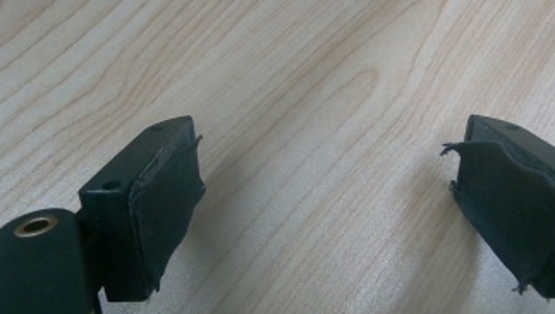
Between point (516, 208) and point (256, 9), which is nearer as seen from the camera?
point (516, 208)

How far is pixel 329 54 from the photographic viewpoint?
12.4cm

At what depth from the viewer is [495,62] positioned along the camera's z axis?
119 millimetres

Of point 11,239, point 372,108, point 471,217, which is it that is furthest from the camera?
point 372,108

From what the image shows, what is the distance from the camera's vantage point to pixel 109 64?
127 millimetres

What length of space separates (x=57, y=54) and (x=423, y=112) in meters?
0.122

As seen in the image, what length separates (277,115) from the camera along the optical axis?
0.380ft

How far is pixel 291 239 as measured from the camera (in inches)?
3.97

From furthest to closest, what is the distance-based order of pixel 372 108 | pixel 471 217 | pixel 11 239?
1. pixel 372 108
2. pixel 471 217
3. pixel 11 239

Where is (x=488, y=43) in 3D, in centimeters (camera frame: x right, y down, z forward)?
(7.3, -3.9, 12.2)

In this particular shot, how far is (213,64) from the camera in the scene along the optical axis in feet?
0.409

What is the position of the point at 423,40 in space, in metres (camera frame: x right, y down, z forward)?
(0.050, -0.040, 0.124)

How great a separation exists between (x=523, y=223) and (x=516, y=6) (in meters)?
0.098

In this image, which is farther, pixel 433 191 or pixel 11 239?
pixel 433 191

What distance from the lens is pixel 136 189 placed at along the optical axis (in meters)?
0.069

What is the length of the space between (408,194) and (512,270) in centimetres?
3.4

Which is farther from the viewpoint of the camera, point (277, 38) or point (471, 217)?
point (277, 38)

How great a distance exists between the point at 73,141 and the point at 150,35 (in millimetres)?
44

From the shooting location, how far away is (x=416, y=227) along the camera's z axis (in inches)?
3.94

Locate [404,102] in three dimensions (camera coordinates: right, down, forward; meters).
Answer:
(0.040, -0.017, 0.115)

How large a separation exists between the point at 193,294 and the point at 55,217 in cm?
4.2

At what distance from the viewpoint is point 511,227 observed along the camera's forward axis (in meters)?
0.074

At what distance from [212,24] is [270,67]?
0.028 m
